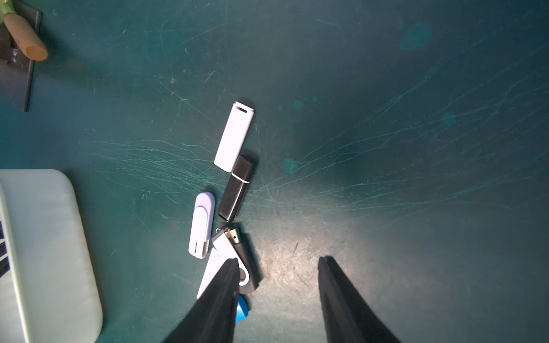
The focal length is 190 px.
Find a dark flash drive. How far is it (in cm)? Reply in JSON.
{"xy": [241, 175], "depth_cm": 16.9}
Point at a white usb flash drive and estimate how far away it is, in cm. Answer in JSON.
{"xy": [241, 115], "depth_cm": 17.0}
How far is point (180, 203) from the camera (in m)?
0.203
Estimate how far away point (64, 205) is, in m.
0.242
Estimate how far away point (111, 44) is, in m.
0.234
